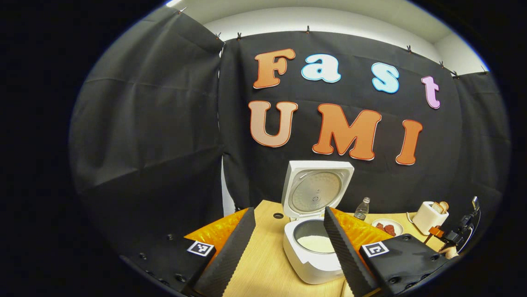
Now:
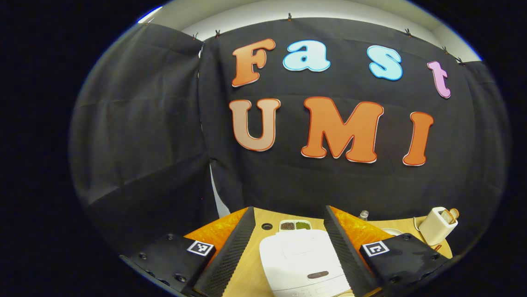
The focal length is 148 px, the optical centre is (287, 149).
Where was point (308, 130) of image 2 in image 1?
[320, 131]
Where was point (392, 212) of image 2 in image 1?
[387, 206]
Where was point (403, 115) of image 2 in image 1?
[397, 122]
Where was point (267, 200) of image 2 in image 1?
[275, 193]
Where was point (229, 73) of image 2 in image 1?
[250, 75]
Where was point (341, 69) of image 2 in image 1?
[350, 81]
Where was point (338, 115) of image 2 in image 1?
[345, 119]
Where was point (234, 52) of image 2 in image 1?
[256, 57]
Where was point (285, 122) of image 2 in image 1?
[299, 123]
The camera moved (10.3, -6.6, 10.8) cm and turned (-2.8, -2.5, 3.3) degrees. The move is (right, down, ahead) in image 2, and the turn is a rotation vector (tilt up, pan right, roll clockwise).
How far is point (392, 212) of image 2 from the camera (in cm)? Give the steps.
Same point in image 1: (387, 206)
Lens distortion: too large to triangulate
Estimated depth ≈ 61.9 cm
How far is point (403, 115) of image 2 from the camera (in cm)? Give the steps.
Same point in image 1: (397, 122)
Lens distortion: too large to triangulate
Estimated depth ≈ 50.8 cm
